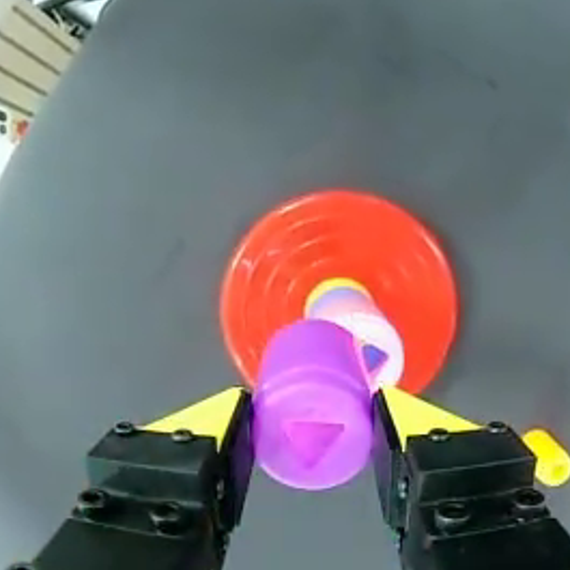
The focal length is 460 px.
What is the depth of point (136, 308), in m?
0.34
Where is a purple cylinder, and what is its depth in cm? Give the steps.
Pixel: (312, 399)
Opposite edges: (254, 404), (371, 404)
Size in pixels = 371 − 254 = 117 px
Real size ≈ 2.9 cm
Depth = focal length × real size ÷ size in pixels = 460 × 2.9 ÷ 117 = 11.4 cm
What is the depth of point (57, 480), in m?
0.34
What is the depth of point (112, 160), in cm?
34.0
